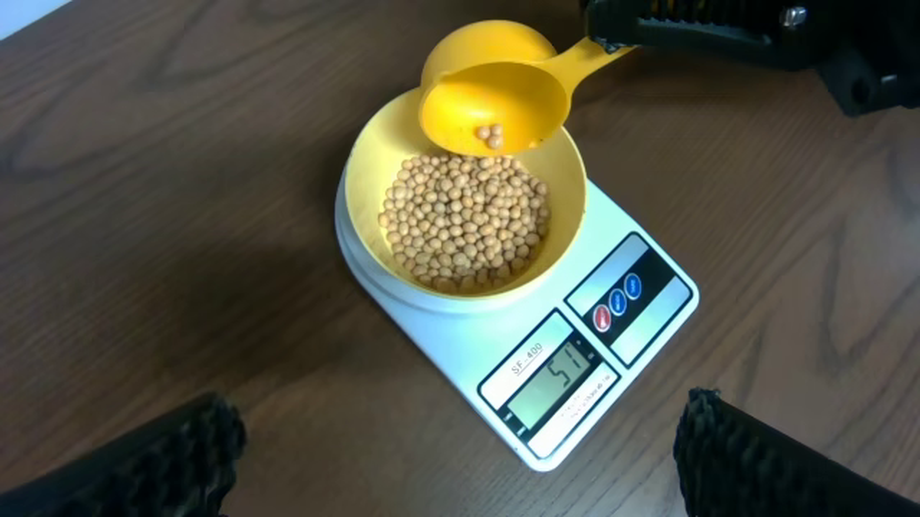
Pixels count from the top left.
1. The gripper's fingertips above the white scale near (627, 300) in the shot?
Nope.
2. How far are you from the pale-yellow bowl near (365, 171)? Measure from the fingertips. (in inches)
7.1 inches.
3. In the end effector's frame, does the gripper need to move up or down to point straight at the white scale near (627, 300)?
Down.
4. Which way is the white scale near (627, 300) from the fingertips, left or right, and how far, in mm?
Right: 101 millimetres.
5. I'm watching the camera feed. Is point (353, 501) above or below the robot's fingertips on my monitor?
Below.
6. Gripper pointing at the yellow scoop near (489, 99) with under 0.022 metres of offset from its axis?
Nope.
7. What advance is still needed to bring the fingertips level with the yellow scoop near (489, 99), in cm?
15.0 centimetres.
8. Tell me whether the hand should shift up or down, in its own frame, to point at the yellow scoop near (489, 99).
Up.
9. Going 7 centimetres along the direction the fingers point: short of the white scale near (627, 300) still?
Yep.
